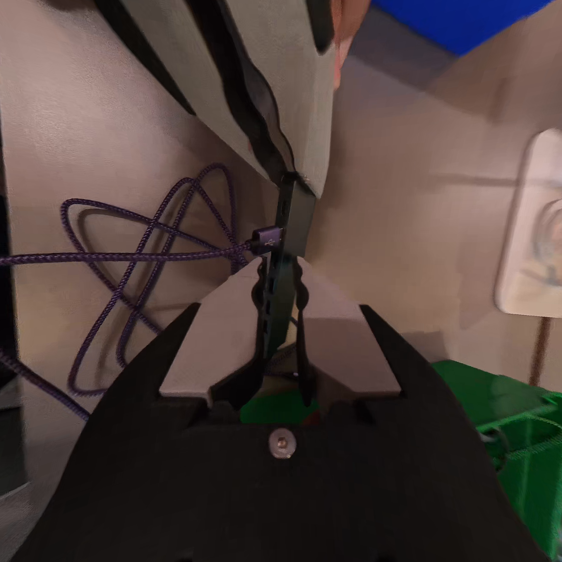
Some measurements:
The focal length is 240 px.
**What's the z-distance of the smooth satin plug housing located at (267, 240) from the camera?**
I'd say 130 millimeters.

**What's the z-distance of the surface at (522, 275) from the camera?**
I'd say 306 millimeters.

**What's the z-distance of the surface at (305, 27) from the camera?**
I'd say 73 millimeters.

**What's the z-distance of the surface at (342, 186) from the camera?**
I'd say 221 millimeters.

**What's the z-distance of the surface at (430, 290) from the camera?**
I'd say 269 millimeters.

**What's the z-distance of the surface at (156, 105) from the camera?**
I'd say 170 millimeters.

